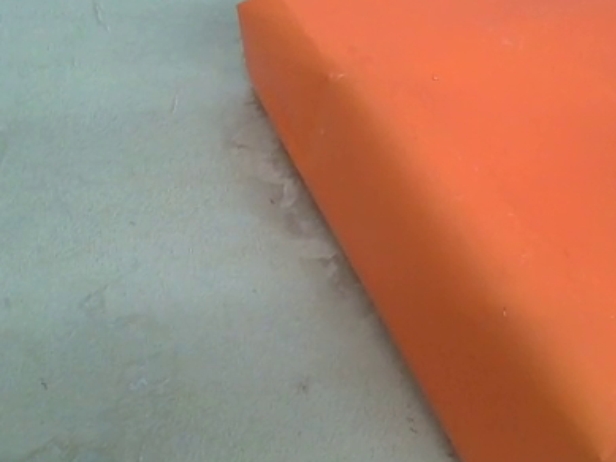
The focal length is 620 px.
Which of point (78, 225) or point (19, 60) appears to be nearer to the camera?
point (78, 225)

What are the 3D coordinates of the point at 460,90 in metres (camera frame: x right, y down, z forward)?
(0.053, -0.049, 0.214)

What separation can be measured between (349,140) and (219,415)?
10.5 centimetres

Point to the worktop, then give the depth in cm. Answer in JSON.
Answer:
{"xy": [187, 331], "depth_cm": 22.9}

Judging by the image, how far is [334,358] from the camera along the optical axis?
0.232 m

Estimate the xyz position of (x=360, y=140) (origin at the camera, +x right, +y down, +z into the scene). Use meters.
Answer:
(0.018, -0.030, 0.209)

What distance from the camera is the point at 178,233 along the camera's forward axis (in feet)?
0.821

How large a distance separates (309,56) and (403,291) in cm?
8.9

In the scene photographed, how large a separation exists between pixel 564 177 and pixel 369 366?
99mm

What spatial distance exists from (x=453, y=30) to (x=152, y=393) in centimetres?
17.0

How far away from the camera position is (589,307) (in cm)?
17.3

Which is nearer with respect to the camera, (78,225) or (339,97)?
(339,97)

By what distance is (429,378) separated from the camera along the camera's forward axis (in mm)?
213

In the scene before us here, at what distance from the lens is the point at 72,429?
0.669ft

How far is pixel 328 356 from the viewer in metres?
0.232

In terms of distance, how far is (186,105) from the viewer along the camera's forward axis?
286 millimetres

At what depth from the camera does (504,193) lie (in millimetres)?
192

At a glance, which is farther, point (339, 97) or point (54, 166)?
point (54, 166)
